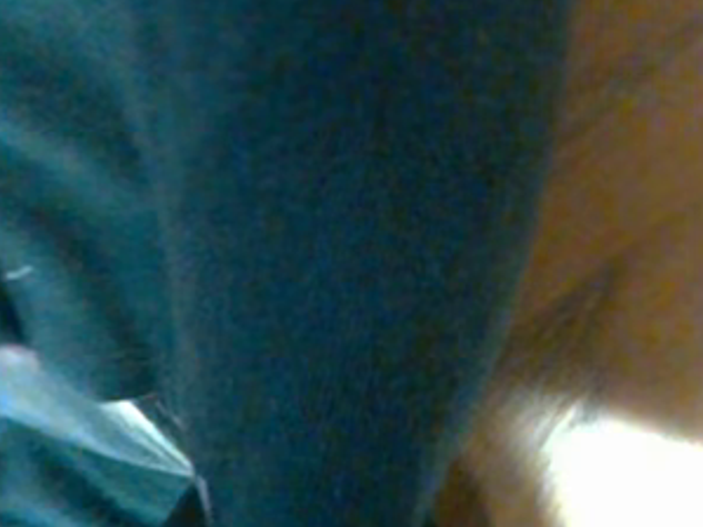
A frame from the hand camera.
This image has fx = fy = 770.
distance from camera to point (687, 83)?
0.086 meters

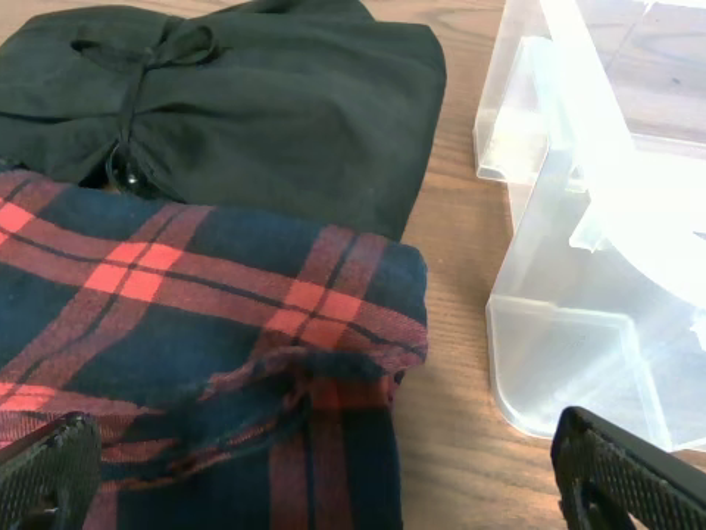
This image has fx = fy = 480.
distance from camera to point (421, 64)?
0.324 meters

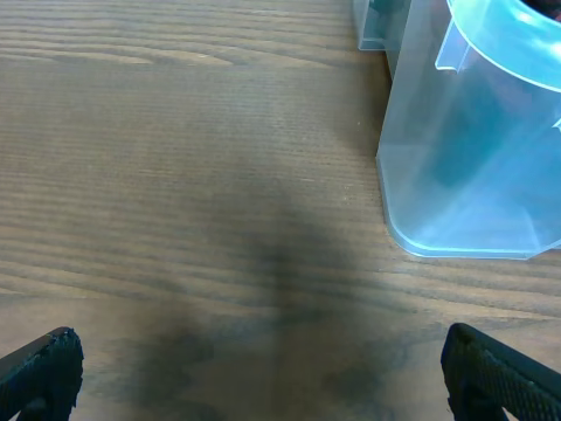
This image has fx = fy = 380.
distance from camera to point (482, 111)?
0.122 meters

